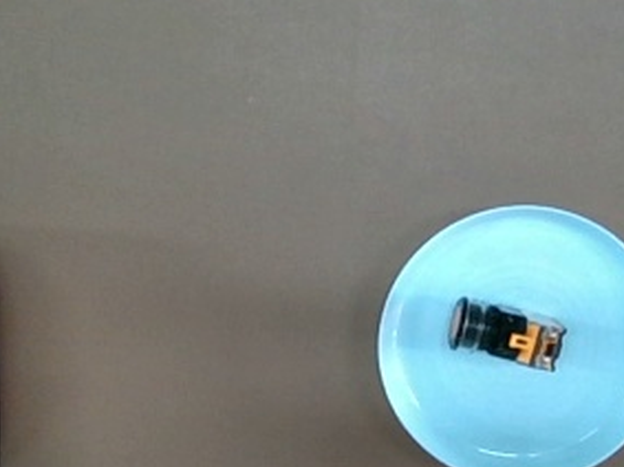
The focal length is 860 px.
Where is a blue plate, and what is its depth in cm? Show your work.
Location: (506, 421)
Opposite edges: (422, 446), (623, 245)
Size in pixels = √((623 − 422)² + (446 − 245)²) = 284 px
Physical size ≈ 18.3 cm
Depth = focal length × physical size ÷ size in pixels = 860 × 18.3 ÷ 284 = 55.4 cm
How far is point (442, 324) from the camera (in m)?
0.562
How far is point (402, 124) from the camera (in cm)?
55.3
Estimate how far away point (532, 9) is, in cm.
53.6
